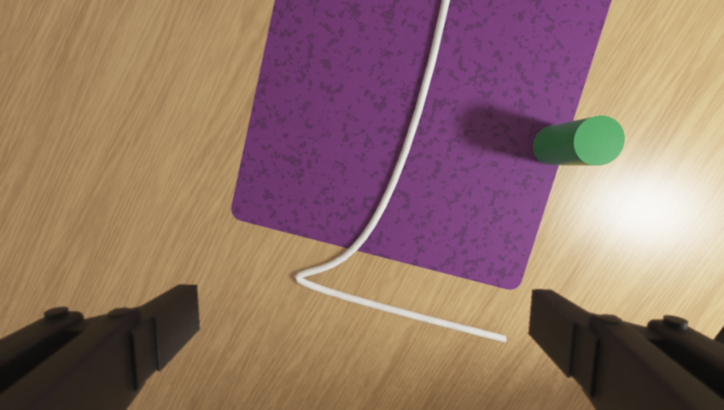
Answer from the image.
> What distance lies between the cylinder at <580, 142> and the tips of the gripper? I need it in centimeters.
It measures 24.5 cm.
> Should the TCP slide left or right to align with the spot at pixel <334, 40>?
left
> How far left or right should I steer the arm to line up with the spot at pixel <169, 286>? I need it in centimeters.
Just about 20.4 cm left.
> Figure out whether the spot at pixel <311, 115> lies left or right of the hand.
Hmm, left.
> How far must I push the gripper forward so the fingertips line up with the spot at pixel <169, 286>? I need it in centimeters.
24.9 cm along the approach axis.
